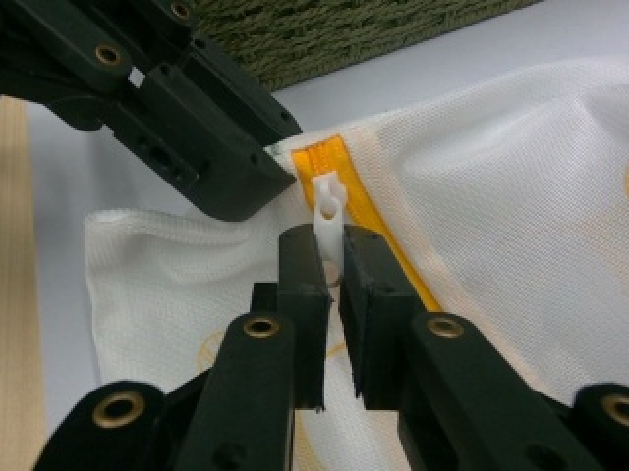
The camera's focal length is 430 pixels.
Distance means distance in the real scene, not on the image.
The distance separating the spot at pixel column 276, row 63 and the spot at pixel column 563, row 377 is roughly 172 millimetres.
The Euclidean distance from the spot at pixel column 111, row 256 to the spot at pixel column 354, row 114 measures 130 millimetres.
The Euclidean distance from the spot at pixel column 152, row 332 to the spot at pixel column 523, row 438 measures 106 millimetres.
Comparing the spot at pixel column 523, row 438 and the spot at pixel column 276, row 63, the more distant object is the spot at pixel column 276, row 63.
The range offset of the spot at pixel column 354, row 114 beyond the spot at pixel column 111, row 256 is 77 millimetres.
The spot at pixel column 254, row 334 is at a depth of 67 millimetres.
The spot at pixel column 563, row 377 is at a depth of 121 millimetres.
